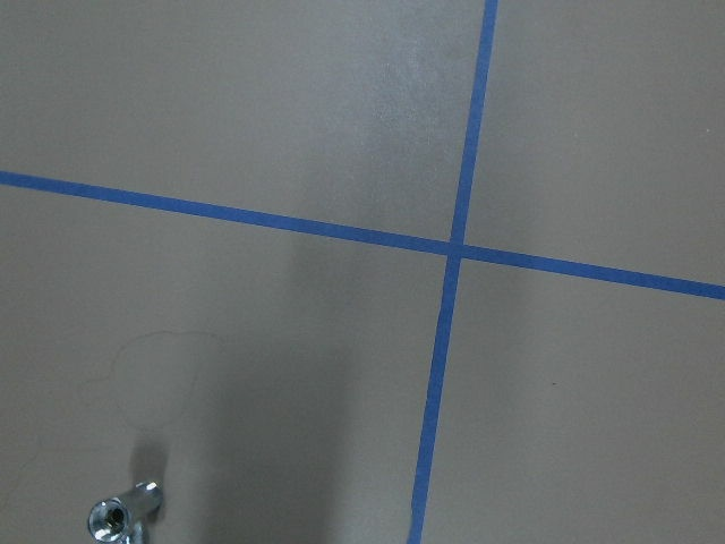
Depth estimate for the point at (x=554, y=156), please. A rough figure will do. Reply in plain English.
Close to 40 cm.
Quick one: depth of the point at (x=204, y=121)? A rough figure will do. Reply in plain English.
Its depth is about 40 cm.
What depth would a depth sensor at the camera report for the point at (x=143, y=101)? A rough figure will do. Reply in plain English.
Maybe 41 cm.
How far is the point at (x=373, y=117) from where the picture was taken? A rough figure will do. Reply in plain English.
Looks like 40 cm.
The point at (x=539, y=120) to the point at (x=554, y=156), how far? A rough figure will do. Reply in plain English.
Around 3 cm, point to point.
How far from the point at (x=633, y=71) is the point at (x=40, y=190)? A rough figure will do. Reply in plain English.
About 47 cm.
